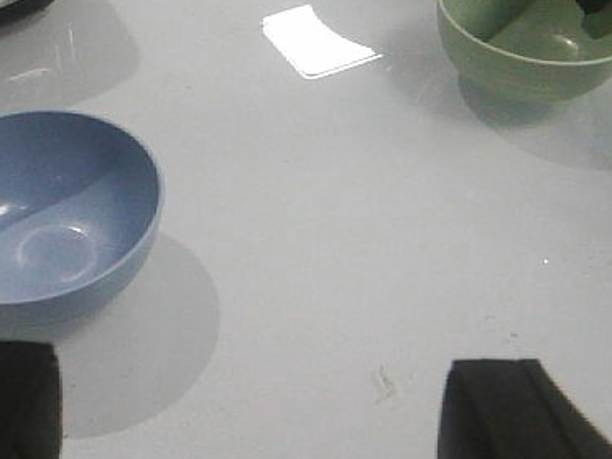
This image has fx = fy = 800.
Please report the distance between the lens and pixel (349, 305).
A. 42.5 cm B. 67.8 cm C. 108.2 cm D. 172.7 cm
A.
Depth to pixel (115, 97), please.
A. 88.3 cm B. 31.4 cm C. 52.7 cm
C.
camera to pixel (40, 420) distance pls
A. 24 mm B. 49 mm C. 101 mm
C.
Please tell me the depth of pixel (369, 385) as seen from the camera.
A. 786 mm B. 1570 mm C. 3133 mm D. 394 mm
D.
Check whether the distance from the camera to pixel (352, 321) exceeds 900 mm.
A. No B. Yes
A.
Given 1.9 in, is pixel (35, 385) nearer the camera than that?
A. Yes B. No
B.
